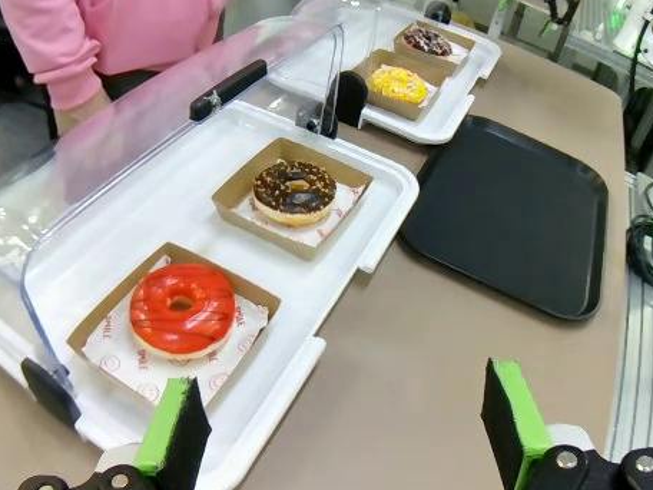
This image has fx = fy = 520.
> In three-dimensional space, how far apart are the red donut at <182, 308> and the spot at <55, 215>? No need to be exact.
159 mm
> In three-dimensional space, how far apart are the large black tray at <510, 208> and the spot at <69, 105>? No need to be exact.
586 mm
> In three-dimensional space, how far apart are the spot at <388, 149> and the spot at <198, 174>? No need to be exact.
258 mm
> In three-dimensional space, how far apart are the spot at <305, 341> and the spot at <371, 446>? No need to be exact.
106 mm
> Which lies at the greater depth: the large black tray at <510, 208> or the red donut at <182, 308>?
the large black tray
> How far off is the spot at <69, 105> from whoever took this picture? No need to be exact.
594 mm
